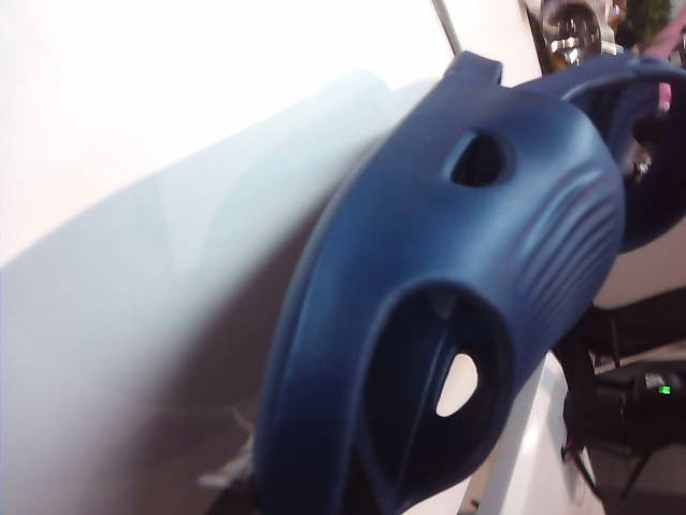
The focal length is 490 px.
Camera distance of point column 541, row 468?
Roughly 51.5 centimeters from the viewpoint.

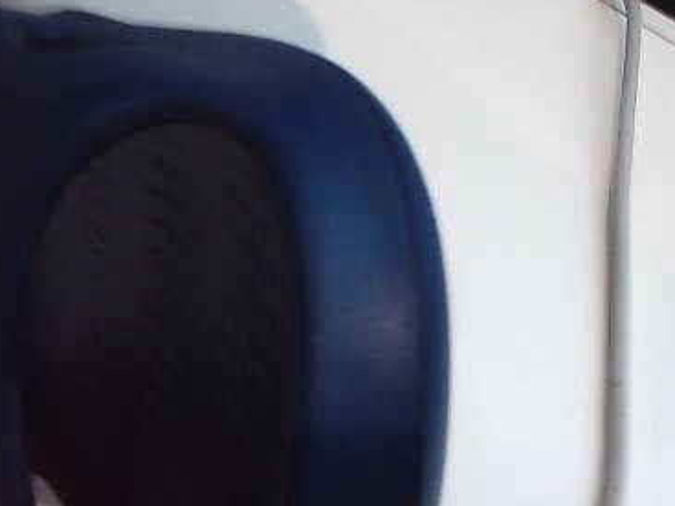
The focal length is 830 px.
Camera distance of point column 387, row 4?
Roughly 40.3 centimeters from the viewpoint.

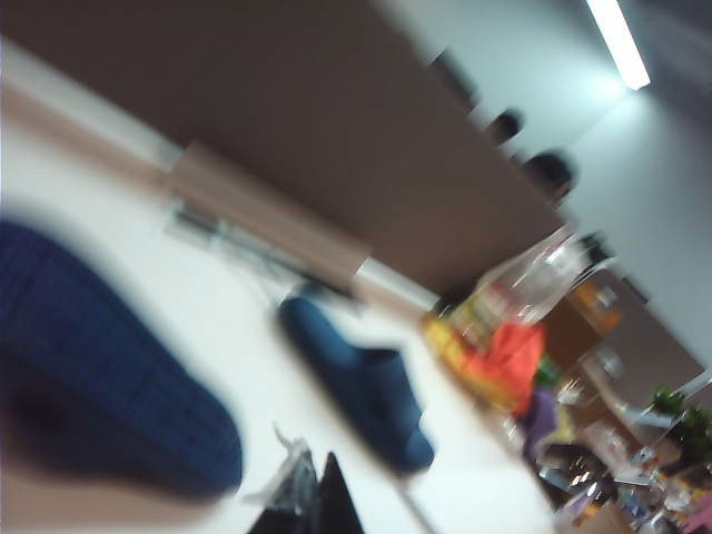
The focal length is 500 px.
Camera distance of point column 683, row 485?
Roughly 130.9 centimeters from the viewpoint.

